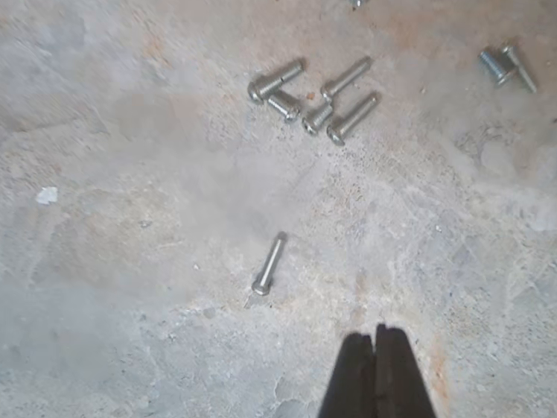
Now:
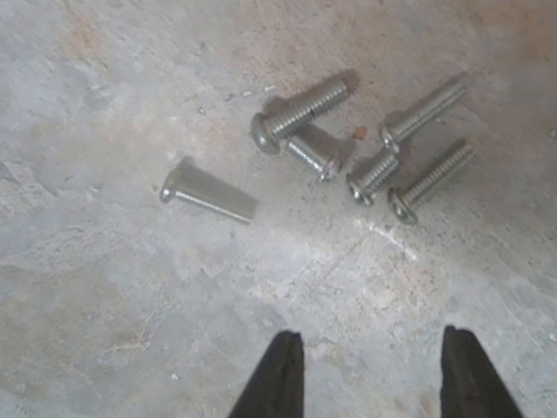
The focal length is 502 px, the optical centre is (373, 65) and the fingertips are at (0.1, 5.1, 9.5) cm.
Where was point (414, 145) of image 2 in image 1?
[341, 101]
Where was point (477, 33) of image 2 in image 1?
[374, 34]
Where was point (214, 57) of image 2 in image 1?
[227, 53]
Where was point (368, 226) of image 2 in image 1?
[317, 154]
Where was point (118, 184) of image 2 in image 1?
[168, 132]
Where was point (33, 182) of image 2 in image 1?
[118, 133]
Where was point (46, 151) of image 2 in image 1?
[127, 113]
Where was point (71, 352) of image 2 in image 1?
[130, 251]
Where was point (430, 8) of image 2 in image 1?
[347, 21]
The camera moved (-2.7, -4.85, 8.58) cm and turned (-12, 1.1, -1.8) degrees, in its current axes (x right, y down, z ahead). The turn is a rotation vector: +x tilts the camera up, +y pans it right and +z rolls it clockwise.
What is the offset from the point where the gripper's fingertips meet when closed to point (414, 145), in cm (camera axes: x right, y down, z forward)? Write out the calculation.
Same point in image 1: (341, 101)
Lens distortion: small
Without the rotation = (341, 101) rotated by (12, -1.1, 1.8) degrees = (332, -6)
Disparity in y = -6 − 145 = -151 px
Pixels from centre = -6 − 65 = -71 px
Depth = (focal length × move down − pixels from centre × move ahead) / disparity = (502 × (-4.85) − (-71) × 8.58) / (-151) = (-2434.7 − (-609.18)) / (-151) = -1825.52 / (-151) = 12.1 cm
Right of the camera = (x − centre x) × depth / focal length = (414 − 373) × 12.1 / 502 = 1.0 cm
Down from the camera = (y − centre y) × depth / focal length = (145 − 65) × 12.1 / 502 = 1.9 cm
From the fingertips = (right, down, depth) − fingertips = (1.0, 1.9, 12.1) − (0.1, 5.1, 9.5) = (0.9, -3.2, 2.6) cm
Between the fingers? no
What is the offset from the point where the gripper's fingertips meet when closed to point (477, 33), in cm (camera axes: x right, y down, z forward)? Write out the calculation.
Same point in image 1: (374, 34)
Lens distortion: small
Without the rotation = (374, 34) rotated by (12, -1.1, 1.8) degrees = (367, -75)
Disparity in x = 367 − 477 = -110 px
Pixels from centre = 367 − 373 = -6 px
Depth = (focal length × move right − pixels from centre × move ahead) / disparity = (502 × (-2.7) − (-6) × 8.58) / (-110) = (-1355.4 − (-51.48)) / (-110) = -1303.92 / (-110) = 11.9 cm
Right of the camera = (x − centre x) × depth / focal length = (477 − 373) × 11.9 / 502 = 2.5 cm
Down from the camera = (y − centre y) × depth / focal length = (33 − 65) × 11.9 / 502 = -0.8 cm
From the fingertips = (right, down, depth) − fingertips = (2.5, -0.8, 11.9) − (0.1, 5.1, 9.5) = (2.4, -5.9, 2.4) cm
Between the fingers? no
